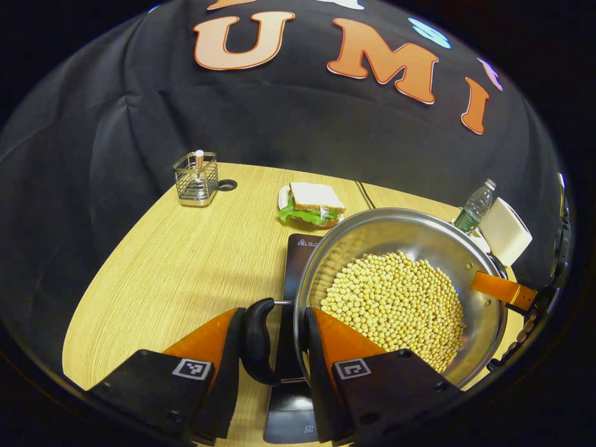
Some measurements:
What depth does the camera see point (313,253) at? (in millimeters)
158 millimeters

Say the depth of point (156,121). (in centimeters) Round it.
46 centimeters

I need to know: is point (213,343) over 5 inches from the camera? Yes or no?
no

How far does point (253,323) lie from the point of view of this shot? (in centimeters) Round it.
11 centimeters

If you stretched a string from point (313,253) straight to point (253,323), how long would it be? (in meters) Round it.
0.08 meters

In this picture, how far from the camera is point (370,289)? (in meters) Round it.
0.20 meters

